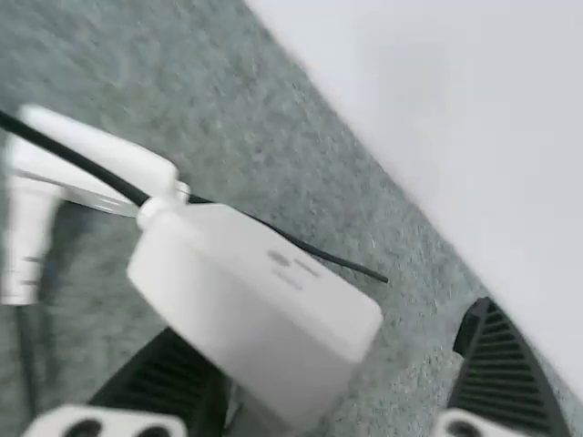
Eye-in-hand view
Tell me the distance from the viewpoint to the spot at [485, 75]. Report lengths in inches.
Around 8.1 inches.
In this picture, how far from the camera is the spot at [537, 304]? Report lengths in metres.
It's 0.322 metres away.
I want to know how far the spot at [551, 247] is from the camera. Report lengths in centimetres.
Around 27.3 centimetres.
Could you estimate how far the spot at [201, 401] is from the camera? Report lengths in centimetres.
It's about 8.3 centimetres away.
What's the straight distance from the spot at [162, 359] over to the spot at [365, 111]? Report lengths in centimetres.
~20.0 centimetres
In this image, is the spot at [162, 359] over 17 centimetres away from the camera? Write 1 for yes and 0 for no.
0
